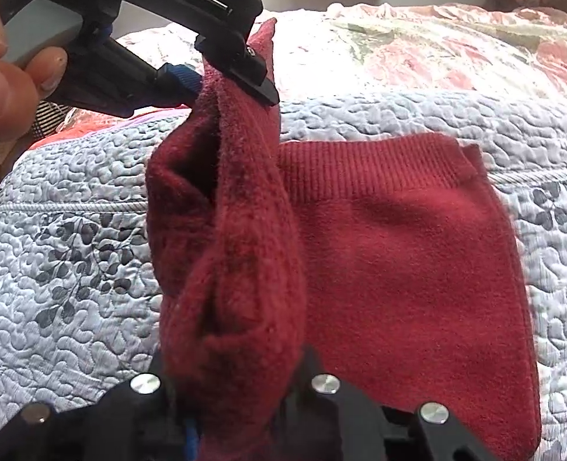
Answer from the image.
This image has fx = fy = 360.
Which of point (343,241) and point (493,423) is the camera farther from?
Point (343,241).
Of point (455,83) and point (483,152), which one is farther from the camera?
Point (455,83).
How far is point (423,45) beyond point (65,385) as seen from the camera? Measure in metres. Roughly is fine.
0.61 meters.
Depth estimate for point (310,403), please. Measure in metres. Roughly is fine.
0.08 meters.
